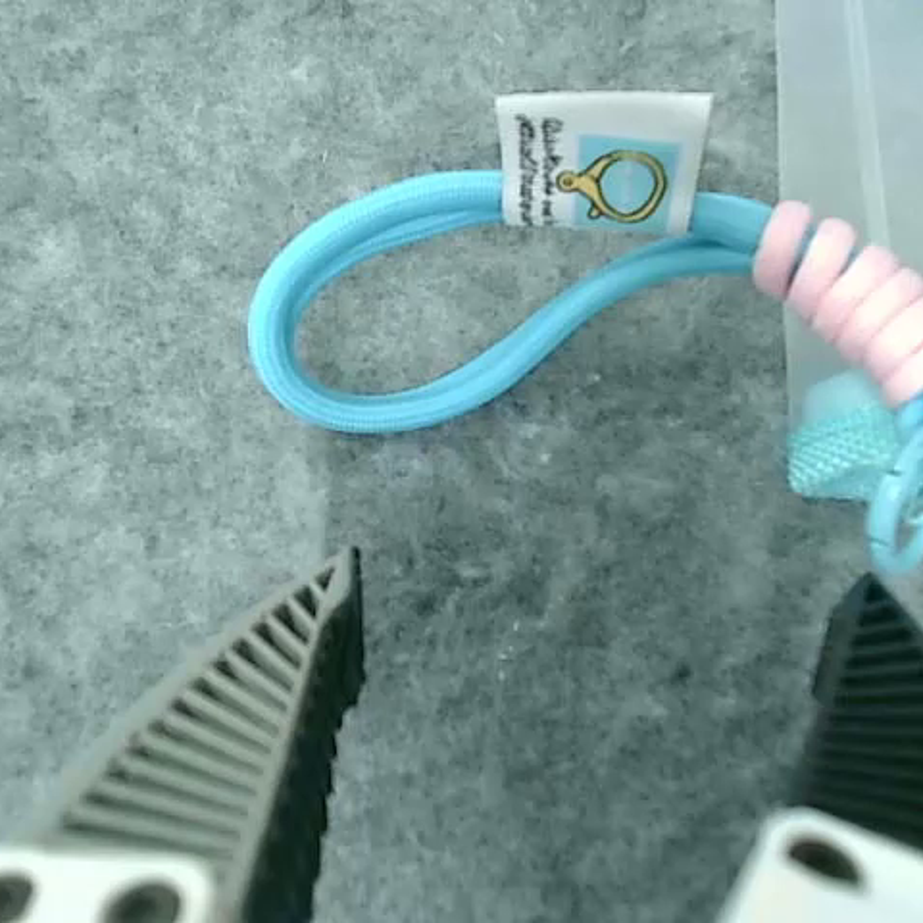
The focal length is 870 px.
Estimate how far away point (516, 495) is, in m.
0.14
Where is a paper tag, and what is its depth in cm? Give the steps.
Position in the image: (610, 162)
Edge pixels: (502, 164), (698, 164)
Size in pixels = 698 − 502 = 196 px
Actual size ≈ 2.5 cm
Distance from the camera = focal length × actual size / size in pixels = 870 × 2.5 / 196 = 11.1 cm
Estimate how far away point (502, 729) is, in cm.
13.3
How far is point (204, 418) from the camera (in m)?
0.14
